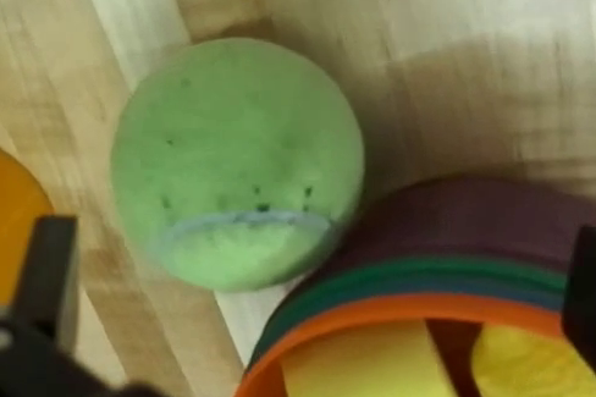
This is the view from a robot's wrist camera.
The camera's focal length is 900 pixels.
Query: Horizontally in the camera view, the space between the yellow block at (373,395) and the green ball lies on which side of the green ball, right or left?
Result: right
Query: Tap the green ball on its left side, camera view. Does the green ball end up closer or farther, relative to the yellow block at (373,395)?
Result: closer
